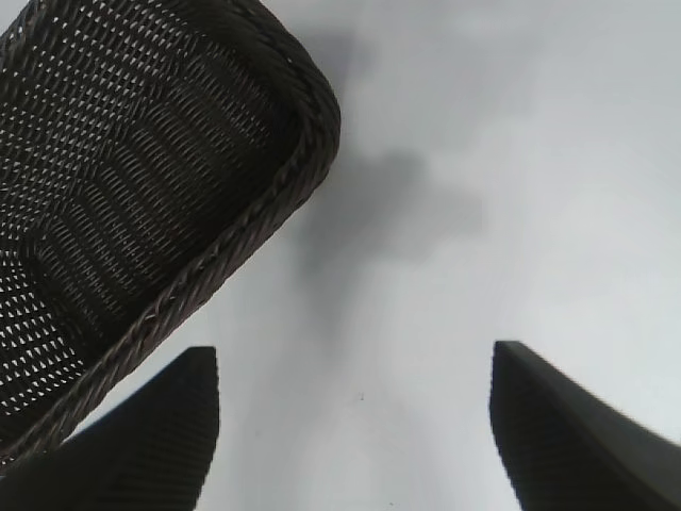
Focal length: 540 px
Q: is the camera less than 24 centimeters away from the spot at pixel (452, 46)
A: No.
Q: Depth estimate for the spot at pixel (567, 243), please. Answer in cm.
A: 28.6 centimeters.
Q: The spot at pixel (389, 65) is how far from the camera? Answer in cm.
A: 32.8 centimeters.
Q: If you measured straight from the spot at pixel (389, 65) to the spot at pixel (567, 243) with a ruler, what would you get? Answer in cm.
A: 14.5 centimeters.
